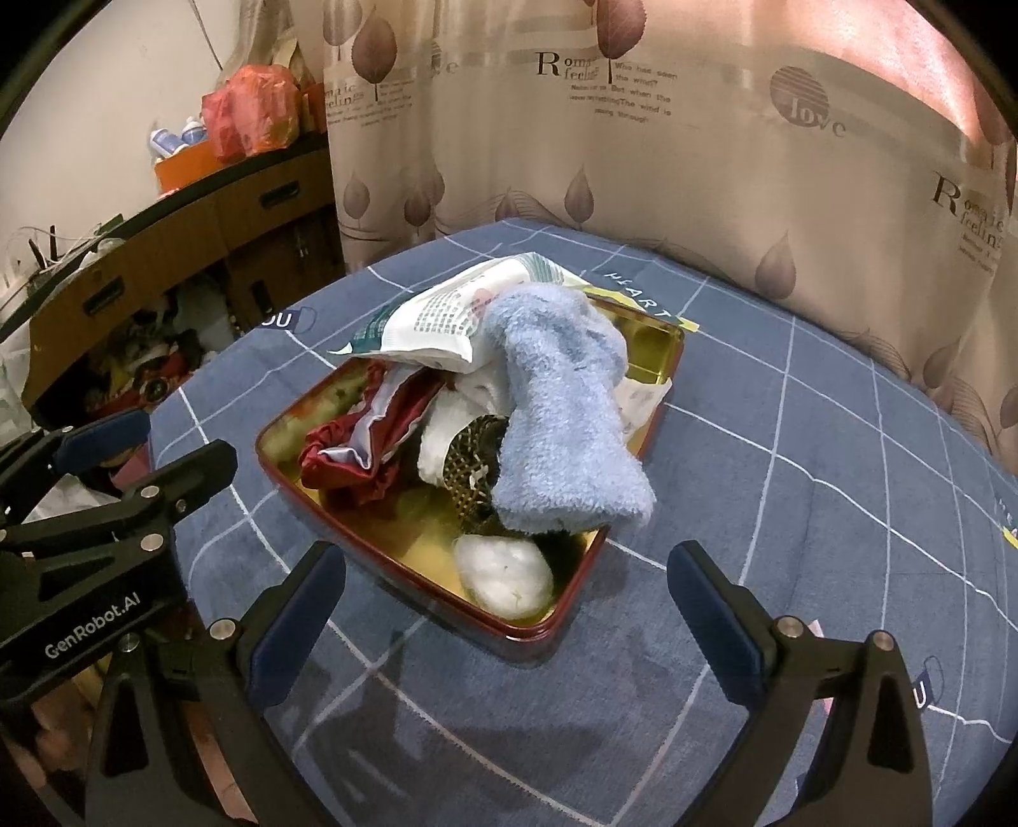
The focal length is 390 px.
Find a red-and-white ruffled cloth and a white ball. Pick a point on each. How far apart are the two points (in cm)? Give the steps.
Red-and-white ruffled cloth: at (376, 439), depth ≈ 17.7 cm
White ball: at (503, 573), depth ≈ 14.9 cm
Offset in the image plane ≈ 8.0 cm
Depth offset = 17.7 − 14.9 = 2.8 cm
Total distance = √(offset in the image plane² + depth offset²) = √(8.0² + 2.8²) = 8.5 cm
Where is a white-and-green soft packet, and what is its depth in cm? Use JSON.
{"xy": [439, 312], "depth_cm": 16.6}
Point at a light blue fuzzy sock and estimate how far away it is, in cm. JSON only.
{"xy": [567, 420], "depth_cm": 13.1}
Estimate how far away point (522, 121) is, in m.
0.447
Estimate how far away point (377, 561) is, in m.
0.143
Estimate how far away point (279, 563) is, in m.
0.179
